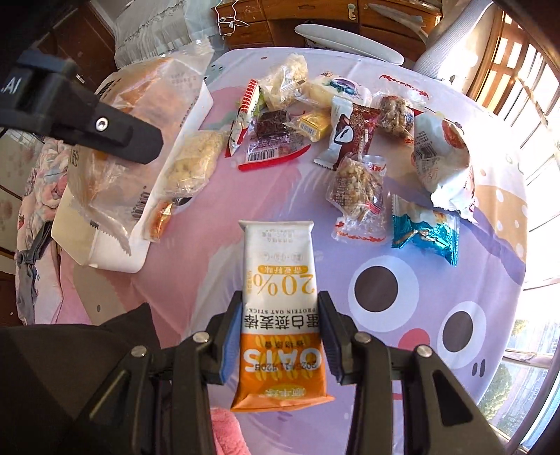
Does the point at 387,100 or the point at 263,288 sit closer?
the point at 263,288

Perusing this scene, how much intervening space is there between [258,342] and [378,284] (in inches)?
4.80

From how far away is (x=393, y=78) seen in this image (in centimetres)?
17.4

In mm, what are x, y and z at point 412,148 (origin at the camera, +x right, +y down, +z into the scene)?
(152, -107, 198)

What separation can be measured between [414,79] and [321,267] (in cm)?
35.0

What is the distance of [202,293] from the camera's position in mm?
206

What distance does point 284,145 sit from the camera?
0.765 ft

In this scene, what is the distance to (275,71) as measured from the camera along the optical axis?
0.20 metres

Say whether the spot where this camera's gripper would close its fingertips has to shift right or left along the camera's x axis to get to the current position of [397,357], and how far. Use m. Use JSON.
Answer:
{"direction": "right", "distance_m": 0.046}

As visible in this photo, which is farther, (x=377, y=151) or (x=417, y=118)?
(x=377, y=151)

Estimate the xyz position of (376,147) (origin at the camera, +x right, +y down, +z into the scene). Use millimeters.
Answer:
(107, -105, 208)

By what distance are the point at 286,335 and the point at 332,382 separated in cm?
10.4

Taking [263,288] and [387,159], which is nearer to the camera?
[263,288]

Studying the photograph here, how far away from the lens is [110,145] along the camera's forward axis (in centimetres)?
6.5

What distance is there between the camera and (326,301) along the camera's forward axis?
4.18 inches

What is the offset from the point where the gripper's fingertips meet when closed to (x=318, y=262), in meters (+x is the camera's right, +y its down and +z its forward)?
(0.032, -0.018, 0.060)

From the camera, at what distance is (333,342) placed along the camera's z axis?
0.261ft

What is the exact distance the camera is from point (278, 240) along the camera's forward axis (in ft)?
0.41

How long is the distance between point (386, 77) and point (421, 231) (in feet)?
0.62

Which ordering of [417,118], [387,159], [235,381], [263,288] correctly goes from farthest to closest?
[387,159], [235,381], [417,118], [263,288]

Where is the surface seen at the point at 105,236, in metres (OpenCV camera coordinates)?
(-0.181, -0.005, 0.165)

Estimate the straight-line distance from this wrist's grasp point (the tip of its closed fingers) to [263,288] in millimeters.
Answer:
22

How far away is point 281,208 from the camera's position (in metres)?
0.21

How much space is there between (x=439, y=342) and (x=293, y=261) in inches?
6.42

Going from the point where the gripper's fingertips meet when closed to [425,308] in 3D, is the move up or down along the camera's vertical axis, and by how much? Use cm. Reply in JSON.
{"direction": "down", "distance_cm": 2.4}

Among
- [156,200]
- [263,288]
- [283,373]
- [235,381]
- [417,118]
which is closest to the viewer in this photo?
[283,373]

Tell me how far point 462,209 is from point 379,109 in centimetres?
14.3
